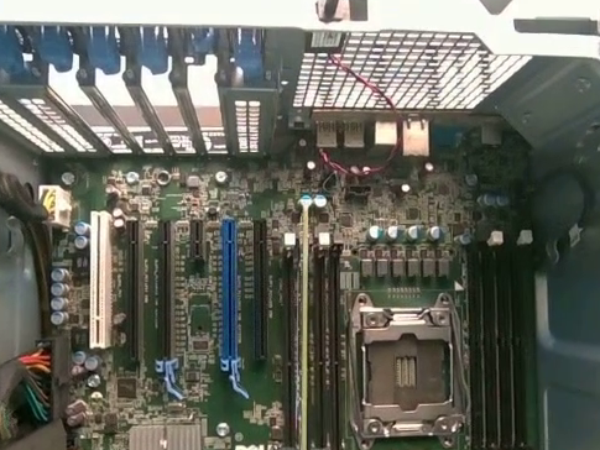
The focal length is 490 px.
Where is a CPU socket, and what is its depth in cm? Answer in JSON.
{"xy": [406, 350], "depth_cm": 32.3}
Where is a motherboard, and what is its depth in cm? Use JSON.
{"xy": [191, 261], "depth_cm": 32.2}
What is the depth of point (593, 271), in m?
0.281
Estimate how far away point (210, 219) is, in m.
0.324
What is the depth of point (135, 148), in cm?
30.6
